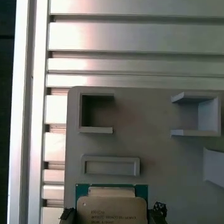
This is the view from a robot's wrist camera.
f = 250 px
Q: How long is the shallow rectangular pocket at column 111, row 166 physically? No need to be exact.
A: Around 6 cm.
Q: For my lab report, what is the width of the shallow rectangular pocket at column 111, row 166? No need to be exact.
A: Around 2 cm.
